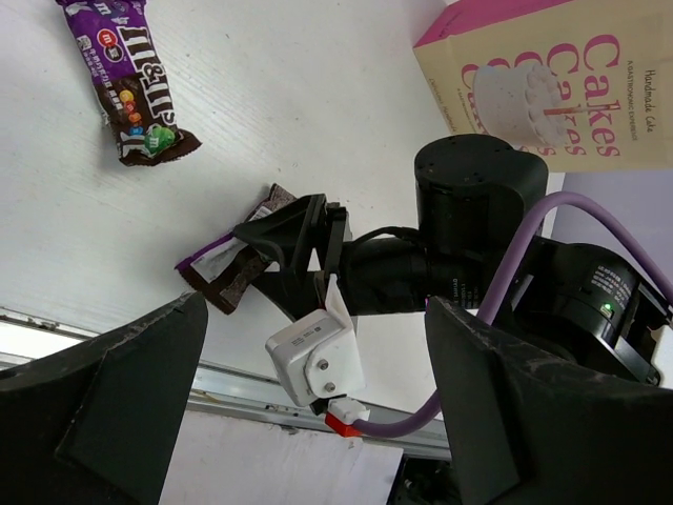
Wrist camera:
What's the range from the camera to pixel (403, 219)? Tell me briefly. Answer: The range from the camera to pixel (403, 219) is 52.9 centimeters.
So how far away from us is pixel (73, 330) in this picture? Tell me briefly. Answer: Looking through the camera, pixel (73, 330) is about 29.1 centimeters away.
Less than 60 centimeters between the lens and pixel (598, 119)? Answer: yes
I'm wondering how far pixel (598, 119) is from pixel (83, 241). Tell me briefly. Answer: The vector from pixel (83, 241) to pixel (598, 119) has a length of 48.8 centimeters.
